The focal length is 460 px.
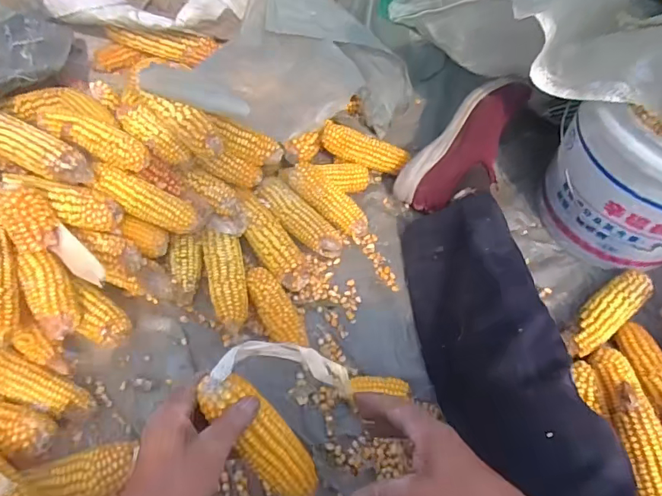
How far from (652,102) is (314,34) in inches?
17.22

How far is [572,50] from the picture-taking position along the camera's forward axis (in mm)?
543

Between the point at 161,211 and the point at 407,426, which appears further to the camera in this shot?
the point at 161,211

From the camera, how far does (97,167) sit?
58.7 cm

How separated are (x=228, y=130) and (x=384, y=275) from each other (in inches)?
11.64

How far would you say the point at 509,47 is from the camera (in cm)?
61.8

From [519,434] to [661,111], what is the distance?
14.26 inches

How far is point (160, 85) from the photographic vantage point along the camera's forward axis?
1.907 feet

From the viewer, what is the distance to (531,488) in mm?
420

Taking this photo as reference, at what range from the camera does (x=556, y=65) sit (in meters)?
0.556

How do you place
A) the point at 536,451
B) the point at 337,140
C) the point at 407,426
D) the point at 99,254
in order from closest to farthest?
the point at 407,426, the point at 536,451, the point at 99,254, the point at 337,140

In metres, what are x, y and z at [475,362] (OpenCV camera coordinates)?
(0.162, 0.128, 0.519)

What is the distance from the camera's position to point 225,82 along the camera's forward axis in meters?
0.648

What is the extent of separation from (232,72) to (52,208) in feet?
0.989

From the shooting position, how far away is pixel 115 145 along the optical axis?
566mm

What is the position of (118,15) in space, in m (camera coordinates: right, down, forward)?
(-0.327, -0.359, 0.712)

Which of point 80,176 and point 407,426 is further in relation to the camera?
point 80,176

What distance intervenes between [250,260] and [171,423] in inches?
13.28

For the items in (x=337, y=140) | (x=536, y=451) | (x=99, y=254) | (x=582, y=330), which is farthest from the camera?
(x=337, y=140)

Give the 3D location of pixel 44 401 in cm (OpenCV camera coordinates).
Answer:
(-31.9, 17.0, 51.3)

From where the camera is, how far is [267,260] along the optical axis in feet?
2.054

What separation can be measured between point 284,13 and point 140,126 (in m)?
0.263

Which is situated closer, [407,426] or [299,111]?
[407,426]
